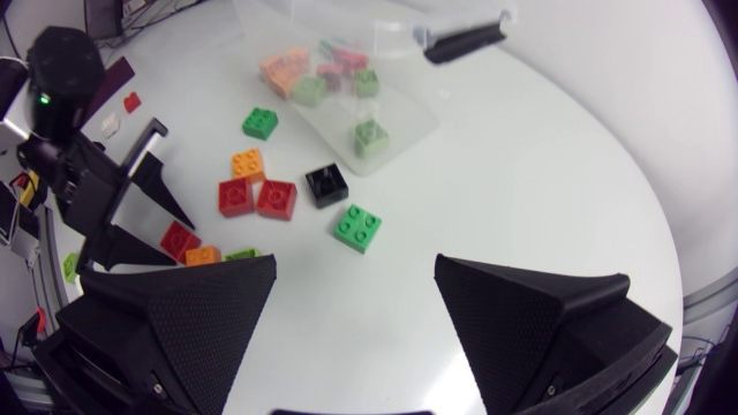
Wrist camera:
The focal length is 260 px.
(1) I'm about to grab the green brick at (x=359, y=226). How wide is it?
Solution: That'd be about 3.4 cm.
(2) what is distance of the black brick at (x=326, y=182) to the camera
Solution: Maybe 24.8 cm.
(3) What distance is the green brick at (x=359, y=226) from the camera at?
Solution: I'd say 22.7 cm.
